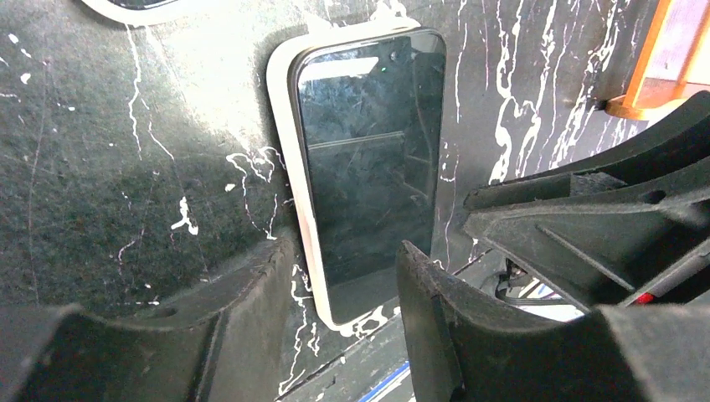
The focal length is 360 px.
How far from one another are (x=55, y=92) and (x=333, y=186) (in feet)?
0.313

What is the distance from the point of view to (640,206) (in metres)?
0.147

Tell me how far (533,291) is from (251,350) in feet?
1.402

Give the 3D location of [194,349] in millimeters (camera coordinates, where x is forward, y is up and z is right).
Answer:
(56, -22, -24)

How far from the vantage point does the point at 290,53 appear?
12.8 centimetres

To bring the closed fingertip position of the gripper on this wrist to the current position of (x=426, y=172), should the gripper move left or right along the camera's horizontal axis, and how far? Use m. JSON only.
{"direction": "right", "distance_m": 0.042}

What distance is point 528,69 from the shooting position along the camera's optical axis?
245mm

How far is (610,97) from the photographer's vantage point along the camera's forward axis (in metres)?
0.364

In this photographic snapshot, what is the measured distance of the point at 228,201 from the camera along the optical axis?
0.464 feet

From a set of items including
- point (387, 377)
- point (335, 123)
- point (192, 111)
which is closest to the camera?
point (192, 111)

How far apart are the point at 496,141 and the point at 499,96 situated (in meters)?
0.033

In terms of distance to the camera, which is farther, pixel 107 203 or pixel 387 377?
pixel 387 377

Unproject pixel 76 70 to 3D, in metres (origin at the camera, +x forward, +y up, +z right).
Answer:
(0.098, 0.037, -0.074)

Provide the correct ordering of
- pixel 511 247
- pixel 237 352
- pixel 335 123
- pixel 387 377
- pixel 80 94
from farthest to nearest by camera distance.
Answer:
1. pixel 387 377
2. pixel 511 247
3. pixel 335 123
4. pixel 80 94
5. pixel 237 352

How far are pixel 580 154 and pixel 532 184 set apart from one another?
0.762 feet

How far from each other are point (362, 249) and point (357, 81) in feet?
0.269

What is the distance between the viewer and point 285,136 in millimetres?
141

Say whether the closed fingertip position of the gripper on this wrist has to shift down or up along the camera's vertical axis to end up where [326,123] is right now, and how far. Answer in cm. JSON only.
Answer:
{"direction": "up", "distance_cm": 4.9}

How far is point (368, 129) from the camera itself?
0.495ft

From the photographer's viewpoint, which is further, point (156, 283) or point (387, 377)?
point (387, 377)

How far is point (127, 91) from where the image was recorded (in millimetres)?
107

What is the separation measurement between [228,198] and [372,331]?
0.151 m

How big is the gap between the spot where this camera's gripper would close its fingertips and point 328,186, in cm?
2.6

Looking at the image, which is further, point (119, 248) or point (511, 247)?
point (511, 247)

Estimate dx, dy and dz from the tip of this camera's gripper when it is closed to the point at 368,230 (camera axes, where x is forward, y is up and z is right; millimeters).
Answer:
(28, 5, 12)

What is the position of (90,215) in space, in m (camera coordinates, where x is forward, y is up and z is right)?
(0.113, -0.003, -0.082)

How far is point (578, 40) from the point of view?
273mm
